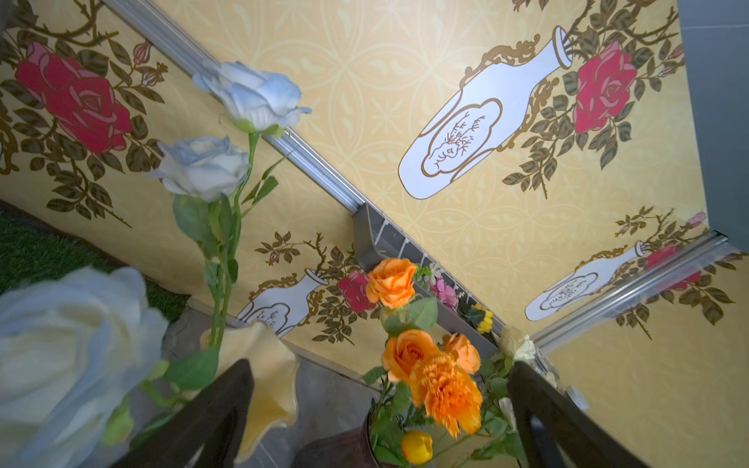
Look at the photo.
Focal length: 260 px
Query: how far up or down should you move the gripper, in its own frame, to line up on the small yellow tulip at (417, 441)? Answer in a sentence.
Result: The gripper's vertical error to the small yellow tulip at (417, 441), expressed in its own frame, is 11 inches down.
Query: Would you say the flower at (82, 328) is less than 3 inches from the gripper's fingertips?
Result: no
Query: how much further does the gripper need to advance to be level with the small yellow tulip at (417, 441)
Answer in a sentence.
Result: Moving straight along its axis, the tool tip reaches the level of the small yellow tulip at (417, 441) after 5 inches.
Query: The small yellow tulip at (417, 441) sideways from the fingers: how far? Answer in a sentence.
Result: In the left-right direction, the small yellow tulip at (417, 441) is displaced from the claw by 2 inches right.
